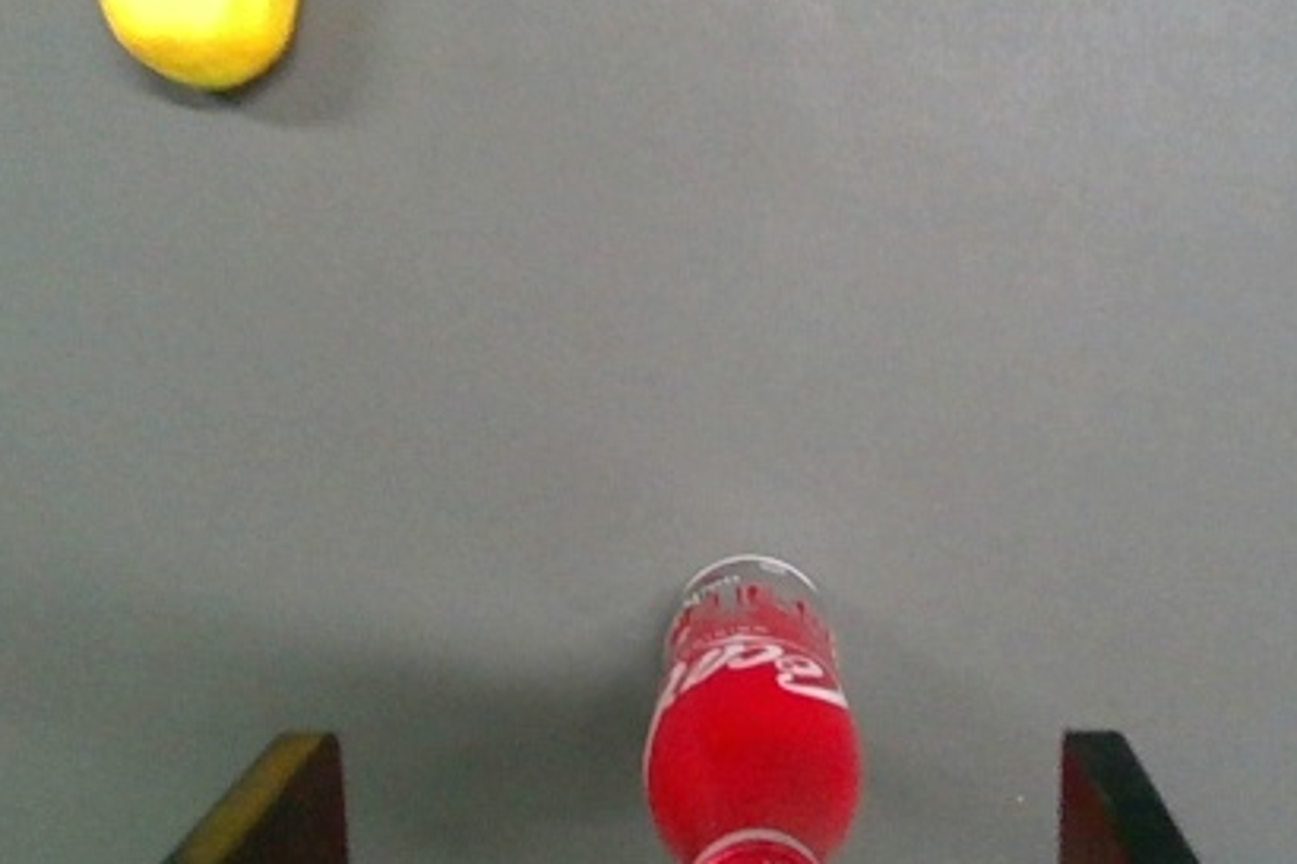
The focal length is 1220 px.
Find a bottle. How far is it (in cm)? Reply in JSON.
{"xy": [754, 761], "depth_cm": 25.9}
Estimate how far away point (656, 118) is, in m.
0.38
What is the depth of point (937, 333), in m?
0.39
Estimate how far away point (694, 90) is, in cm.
37.9
